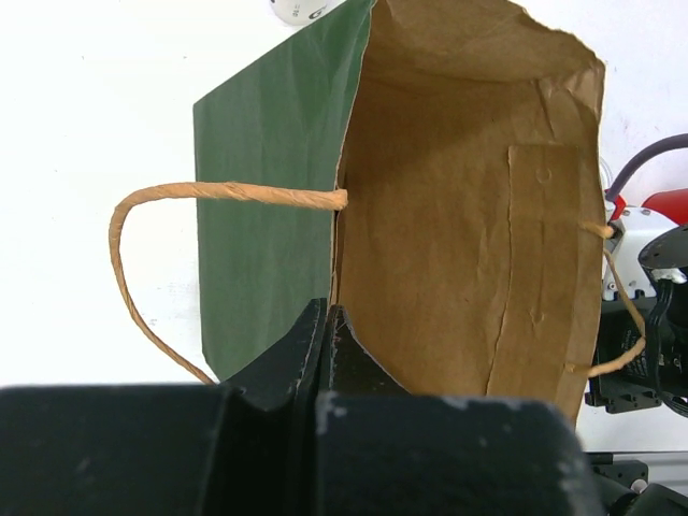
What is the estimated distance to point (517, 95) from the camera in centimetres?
20.7

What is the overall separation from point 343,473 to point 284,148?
0.169 metres

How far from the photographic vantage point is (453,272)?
27.6 cm

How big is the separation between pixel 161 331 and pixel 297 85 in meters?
0.339

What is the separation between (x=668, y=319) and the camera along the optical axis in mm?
263

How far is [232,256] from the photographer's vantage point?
0.252 metres

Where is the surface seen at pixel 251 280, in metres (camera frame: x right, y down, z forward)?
(-0.049, 0.009, 0.228)

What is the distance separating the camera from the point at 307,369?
0.087 meters

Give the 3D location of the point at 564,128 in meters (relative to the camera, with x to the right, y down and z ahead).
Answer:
(0.103, -0.062, 0.194)

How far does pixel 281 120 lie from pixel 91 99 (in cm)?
33.4

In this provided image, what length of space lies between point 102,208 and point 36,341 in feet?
0.469

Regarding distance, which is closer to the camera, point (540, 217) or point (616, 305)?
point (540, 217)

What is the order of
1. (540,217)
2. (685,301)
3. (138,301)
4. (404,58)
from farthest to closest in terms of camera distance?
(138,301)
(685,301)
(540,217)
(404,58)

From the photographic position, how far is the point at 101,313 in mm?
417

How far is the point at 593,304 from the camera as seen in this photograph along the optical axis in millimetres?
200

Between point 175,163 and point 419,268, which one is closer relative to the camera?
point 419,268

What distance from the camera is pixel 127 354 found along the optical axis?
423mm

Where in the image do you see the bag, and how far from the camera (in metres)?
(462, 215), 0.267 metres
